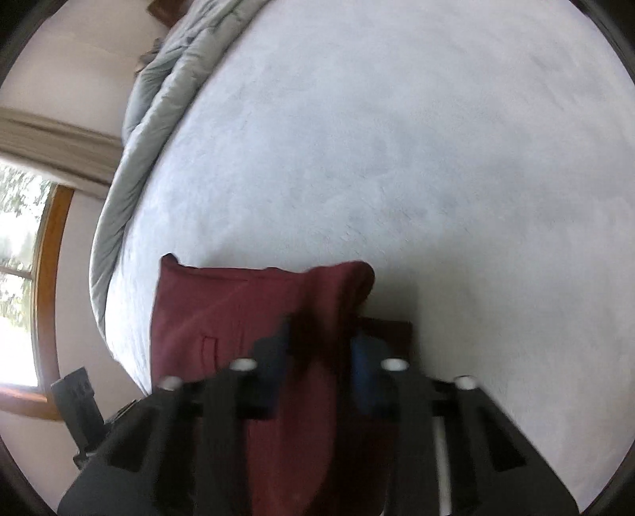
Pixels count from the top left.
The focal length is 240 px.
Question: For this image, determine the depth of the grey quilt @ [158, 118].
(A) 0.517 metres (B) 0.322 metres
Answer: A

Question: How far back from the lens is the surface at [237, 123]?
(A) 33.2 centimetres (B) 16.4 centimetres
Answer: A

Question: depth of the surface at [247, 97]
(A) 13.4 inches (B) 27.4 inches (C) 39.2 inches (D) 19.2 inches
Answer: A

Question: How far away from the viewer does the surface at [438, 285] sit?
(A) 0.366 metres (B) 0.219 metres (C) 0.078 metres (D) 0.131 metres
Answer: D

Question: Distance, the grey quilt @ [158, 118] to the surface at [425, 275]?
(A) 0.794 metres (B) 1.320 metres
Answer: A

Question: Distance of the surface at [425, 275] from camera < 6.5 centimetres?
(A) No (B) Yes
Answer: A

